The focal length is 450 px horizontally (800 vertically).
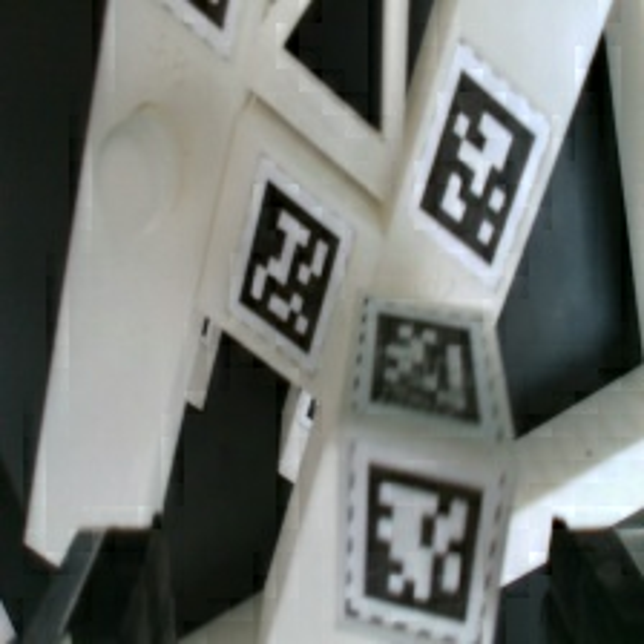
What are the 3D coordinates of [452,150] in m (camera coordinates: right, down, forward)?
(0.031, -0.023, 0.112)

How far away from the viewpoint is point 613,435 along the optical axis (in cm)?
20.9

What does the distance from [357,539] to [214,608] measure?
7.70 inches

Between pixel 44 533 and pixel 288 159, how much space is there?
95 mm

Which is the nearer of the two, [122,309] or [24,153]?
[122,309]

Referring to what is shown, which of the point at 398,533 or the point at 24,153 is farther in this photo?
the point at 24,153

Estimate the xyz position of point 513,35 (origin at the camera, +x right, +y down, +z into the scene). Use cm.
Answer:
(4.4, -3.7, 10.6)

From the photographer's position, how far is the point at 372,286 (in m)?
0.119

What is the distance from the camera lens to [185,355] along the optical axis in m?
0.127

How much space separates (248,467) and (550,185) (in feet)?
0.547

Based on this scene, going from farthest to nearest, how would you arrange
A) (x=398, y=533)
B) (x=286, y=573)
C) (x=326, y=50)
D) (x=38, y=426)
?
(x=38, y=426) → (x=326, y=50) → (x=286, y=573) → (x=398, y=533)

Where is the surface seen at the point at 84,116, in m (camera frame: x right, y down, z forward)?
(-0.109, -0.051, 0.206)

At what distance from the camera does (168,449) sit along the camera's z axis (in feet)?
0.437

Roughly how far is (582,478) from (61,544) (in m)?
0.205

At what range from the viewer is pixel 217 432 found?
23.8 cm

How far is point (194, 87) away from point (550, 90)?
3.35 inches

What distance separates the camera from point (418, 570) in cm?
8.9

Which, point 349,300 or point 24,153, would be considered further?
point 24,153

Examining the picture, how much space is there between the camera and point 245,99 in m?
0.114

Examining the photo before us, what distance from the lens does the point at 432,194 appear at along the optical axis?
0.374 ft

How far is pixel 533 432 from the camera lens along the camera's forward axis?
0.229 metres

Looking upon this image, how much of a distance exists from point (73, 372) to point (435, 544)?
3.86 inches

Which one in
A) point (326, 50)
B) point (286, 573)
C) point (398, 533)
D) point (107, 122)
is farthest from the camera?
point (326, 50)
